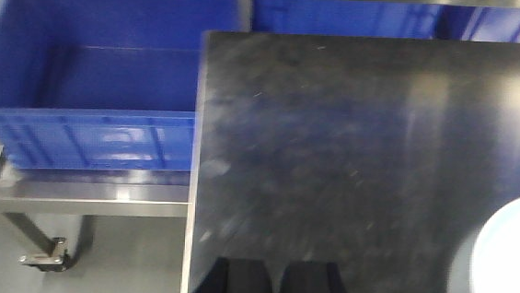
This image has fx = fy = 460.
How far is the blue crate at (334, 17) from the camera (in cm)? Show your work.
Actual size: about 37.9 cm
Edges: (253, 14), (435, 21)
Apparent size = sqrt((435 - 253)^2 + (21 - 14)^2) = 182 px
Distance = focal length * actual size / apparent size = 460 * 37.9 / 182 = 95.8 cm
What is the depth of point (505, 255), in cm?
35.0
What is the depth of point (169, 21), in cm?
96.1
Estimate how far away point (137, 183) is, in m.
0.854
